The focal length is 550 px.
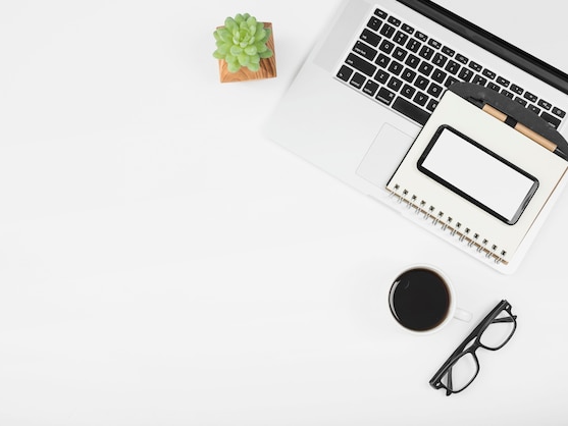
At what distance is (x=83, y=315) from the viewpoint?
904mm

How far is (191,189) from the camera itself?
0.90 meters

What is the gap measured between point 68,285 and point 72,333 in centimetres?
8

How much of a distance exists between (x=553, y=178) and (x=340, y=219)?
0.32m

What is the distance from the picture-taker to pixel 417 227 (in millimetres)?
899

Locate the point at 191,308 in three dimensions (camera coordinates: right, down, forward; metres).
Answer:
(-0.15, 0.16, 0.90)

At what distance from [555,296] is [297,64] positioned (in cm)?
56

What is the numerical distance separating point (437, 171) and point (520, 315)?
285 mm

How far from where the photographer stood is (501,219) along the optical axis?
0.83 m

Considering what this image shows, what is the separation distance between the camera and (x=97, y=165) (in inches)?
35.5

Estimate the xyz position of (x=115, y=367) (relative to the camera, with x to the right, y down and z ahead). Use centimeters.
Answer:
(-28, 25, 91)

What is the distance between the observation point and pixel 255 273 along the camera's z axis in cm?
90

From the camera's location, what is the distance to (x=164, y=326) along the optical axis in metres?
0.90

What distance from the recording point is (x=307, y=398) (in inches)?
35.8

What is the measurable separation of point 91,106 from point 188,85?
0.16m

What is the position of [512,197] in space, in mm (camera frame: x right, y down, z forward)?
(340, -24, 832)

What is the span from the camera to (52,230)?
90cm

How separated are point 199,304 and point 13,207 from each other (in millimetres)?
345
